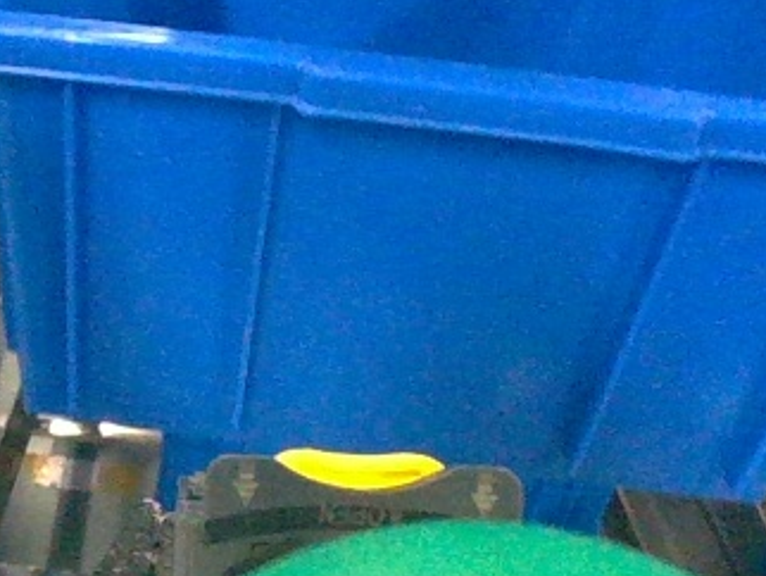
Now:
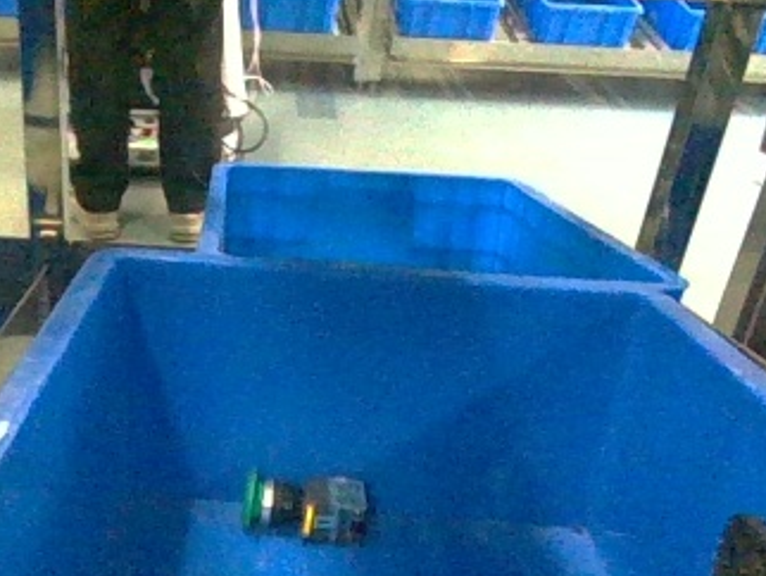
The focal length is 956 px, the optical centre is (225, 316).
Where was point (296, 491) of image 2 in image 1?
hidden
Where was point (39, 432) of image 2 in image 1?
out of view
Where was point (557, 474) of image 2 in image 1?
[537, 46]
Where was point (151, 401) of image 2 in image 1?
out of view
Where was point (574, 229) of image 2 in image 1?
out of view
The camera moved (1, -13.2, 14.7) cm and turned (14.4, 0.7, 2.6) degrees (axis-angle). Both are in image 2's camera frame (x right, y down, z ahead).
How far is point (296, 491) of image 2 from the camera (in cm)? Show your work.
In image 1: hidden, so can't triangulate
Depth by eye ≈ 61.8 cm
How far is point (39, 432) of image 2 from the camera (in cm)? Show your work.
In image 1: out of view, so can't triangulate
Depth by eye ≈ 39.4 cm
